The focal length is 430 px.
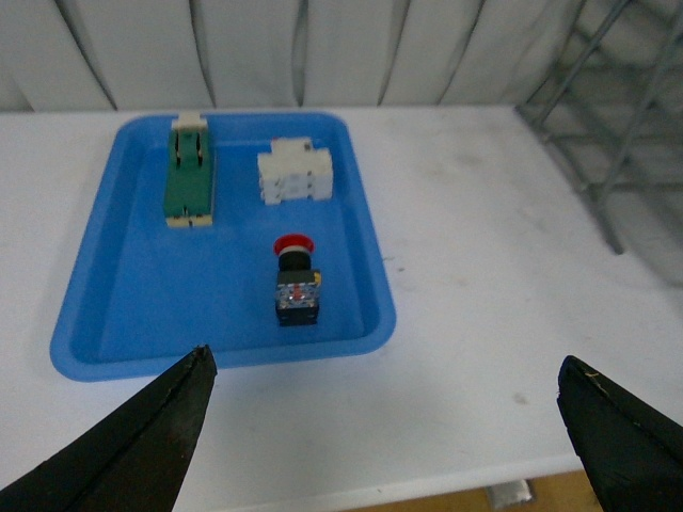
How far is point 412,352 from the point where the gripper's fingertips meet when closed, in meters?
0.272

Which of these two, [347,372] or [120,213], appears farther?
[120,213]

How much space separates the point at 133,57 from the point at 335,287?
1.147 ft

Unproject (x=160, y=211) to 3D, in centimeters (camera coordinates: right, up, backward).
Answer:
(-18.6, 5.2, -43.7)

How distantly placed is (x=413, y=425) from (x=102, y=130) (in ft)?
1.574

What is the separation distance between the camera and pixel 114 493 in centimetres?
6.5

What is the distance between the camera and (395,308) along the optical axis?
0.355 m

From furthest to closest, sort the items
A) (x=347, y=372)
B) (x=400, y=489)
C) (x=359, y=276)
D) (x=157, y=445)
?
(x=359, y=276), (x=347, y=372), (x=400, y=489), (x=157, y=445)

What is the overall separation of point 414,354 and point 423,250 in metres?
0.119

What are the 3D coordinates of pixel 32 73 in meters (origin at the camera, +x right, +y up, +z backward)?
(-0.347, 0.213, -0.475)

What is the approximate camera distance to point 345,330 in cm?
37.0

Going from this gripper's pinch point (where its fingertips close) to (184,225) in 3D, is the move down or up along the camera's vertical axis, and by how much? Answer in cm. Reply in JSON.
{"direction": "up", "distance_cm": 5.8}

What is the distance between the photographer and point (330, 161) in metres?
0.450

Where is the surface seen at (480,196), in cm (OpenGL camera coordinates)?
(16.2, 7.6, -49.4)

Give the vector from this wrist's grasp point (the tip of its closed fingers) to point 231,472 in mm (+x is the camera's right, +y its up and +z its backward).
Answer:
(-85, -124, -192)

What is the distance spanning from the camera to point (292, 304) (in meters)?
0.342

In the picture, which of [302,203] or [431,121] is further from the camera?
[431,121]

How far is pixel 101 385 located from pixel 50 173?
270 mm

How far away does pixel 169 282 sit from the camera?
387mm

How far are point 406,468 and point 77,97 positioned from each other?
0.543 meters

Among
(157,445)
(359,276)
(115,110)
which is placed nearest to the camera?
(157,445)

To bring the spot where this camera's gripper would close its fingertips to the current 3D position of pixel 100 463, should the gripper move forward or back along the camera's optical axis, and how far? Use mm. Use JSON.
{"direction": "back", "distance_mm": 38}

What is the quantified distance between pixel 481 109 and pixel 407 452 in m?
0.492

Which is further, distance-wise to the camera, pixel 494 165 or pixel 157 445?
pixel 494 165

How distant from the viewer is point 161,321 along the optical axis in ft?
1.188

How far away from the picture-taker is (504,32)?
0.508 meters

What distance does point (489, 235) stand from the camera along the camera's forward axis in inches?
18.01
